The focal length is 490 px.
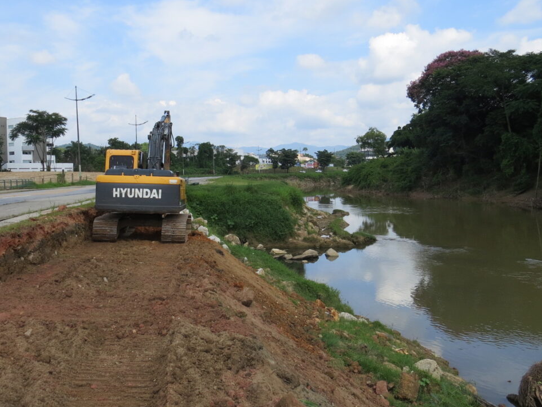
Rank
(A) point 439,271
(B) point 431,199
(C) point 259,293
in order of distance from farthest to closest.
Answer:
(B) point 431,199, (A) point 439,271, (C) point 259,293

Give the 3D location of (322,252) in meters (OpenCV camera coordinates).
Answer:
(2.04, 1.96, 20.11)

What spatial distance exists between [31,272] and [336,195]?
51.9 meters

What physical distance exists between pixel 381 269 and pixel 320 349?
10375 millimetres

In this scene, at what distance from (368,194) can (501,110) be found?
1830 centimetres

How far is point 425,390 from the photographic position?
668cm

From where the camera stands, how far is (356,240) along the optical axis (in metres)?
21.9

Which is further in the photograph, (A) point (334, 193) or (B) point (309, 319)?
(A) point (334, 193)

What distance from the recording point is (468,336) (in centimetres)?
1100

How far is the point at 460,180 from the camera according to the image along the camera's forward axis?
47720mm

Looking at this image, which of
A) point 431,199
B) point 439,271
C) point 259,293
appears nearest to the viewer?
point 259,293

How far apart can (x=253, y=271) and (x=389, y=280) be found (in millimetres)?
5450

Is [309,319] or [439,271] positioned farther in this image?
[439,271]

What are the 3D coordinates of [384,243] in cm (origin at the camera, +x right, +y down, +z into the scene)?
(502, 176, 2249)

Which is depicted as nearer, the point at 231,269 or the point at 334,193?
the point at 231,269

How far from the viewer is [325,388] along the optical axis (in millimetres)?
4886

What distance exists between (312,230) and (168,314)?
18.6 meters

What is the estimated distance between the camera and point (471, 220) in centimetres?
3073

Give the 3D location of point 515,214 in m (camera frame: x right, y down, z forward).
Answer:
(15.57, 0.66, 33.02)

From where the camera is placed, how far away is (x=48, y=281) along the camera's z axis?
22.2 ft

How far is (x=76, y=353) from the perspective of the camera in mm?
4328

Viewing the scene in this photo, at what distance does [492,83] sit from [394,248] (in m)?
26.5

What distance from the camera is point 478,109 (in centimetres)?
4373
